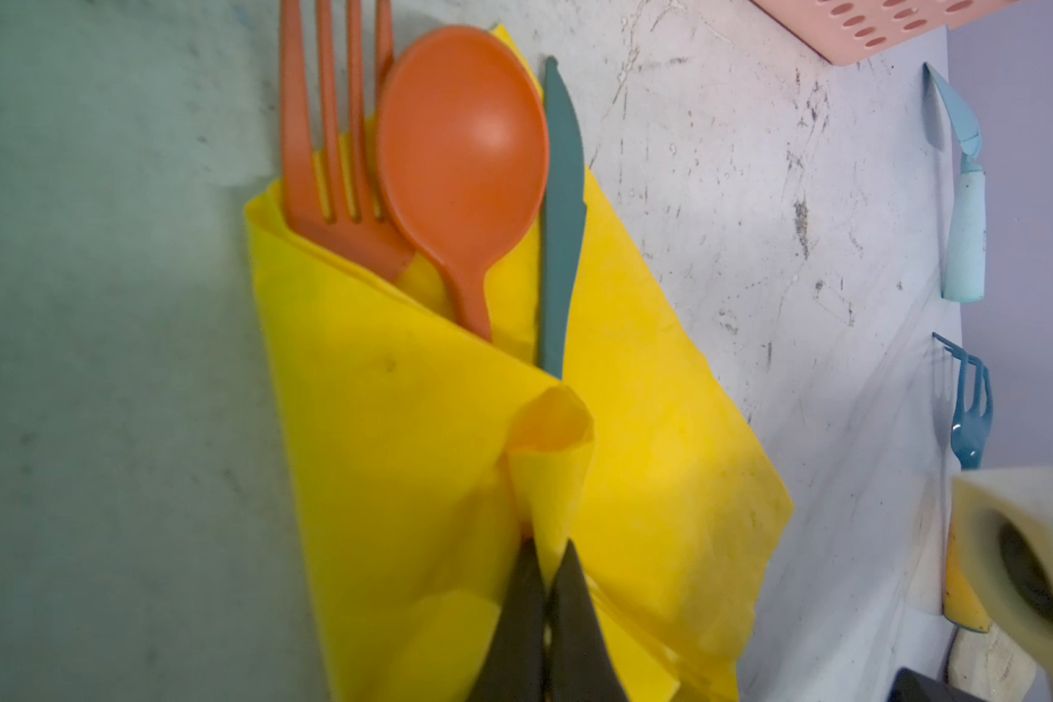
Query: What would you say the width of the orange spoon near <461, 112> is in inches? Return JSON.
Result: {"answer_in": 1.5}
Query: what depth is the teal knife near <563, 214> at
Report lengths in inches. Return JSON.
Result: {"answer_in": 4.5}
Query: From the orange spoon near <461, 112>, how far is the orange fork near <347, 230> in inches? Return JSON.
Result: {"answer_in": 1.4}
